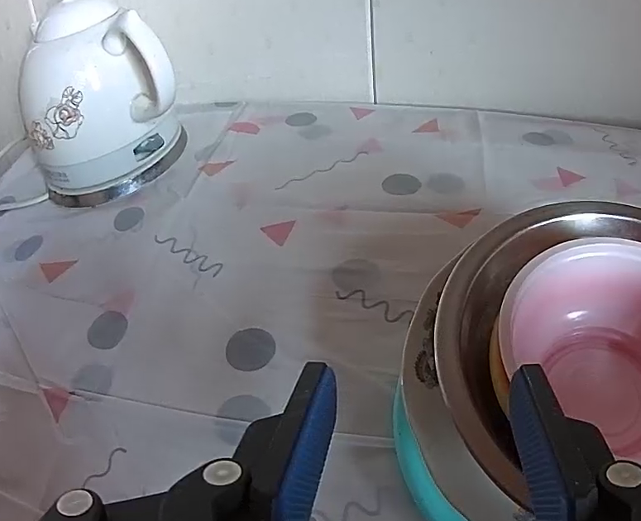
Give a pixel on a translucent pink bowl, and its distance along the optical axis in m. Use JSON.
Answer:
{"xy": [632, 352], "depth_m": 0.219}

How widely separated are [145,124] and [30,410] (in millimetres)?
257

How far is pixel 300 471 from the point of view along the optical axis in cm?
8.8

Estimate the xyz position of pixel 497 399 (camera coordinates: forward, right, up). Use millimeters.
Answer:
(176, 64, -52)

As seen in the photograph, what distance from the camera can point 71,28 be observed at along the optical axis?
0.363 meters

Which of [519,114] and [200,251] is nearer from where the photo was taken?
[200,251]

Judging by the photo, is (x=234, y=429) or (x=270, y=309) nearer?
(x=234, y=429)

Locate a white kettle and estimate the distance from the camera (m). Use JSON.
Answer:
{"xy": [94, 104], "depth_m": 0.381}

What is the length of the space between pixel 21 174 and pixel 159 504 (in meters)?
0.536

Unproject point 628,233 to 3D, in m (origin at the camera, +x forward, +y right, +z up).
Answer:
(0.222, 0.154, 0.013)

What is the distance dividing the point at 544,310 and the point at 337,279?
14.9 centimetres

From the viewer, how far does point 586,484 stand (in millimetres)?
68

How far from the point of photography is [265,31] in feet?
1.570

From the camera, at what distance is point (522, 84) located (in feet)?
1.551

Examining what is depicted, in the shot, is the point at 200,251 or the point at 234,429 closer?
the point at 234,429

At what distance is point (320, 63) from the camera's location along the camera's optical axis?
496 millimetres

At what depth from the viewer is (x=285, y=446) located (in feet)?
0.294

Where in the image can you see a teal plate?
(425, 501)

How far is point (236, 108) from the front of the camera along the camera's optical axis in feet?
1.722

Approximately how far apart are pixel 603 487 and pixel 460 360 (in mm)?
121

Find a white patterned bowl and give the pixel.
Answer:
[421,360]
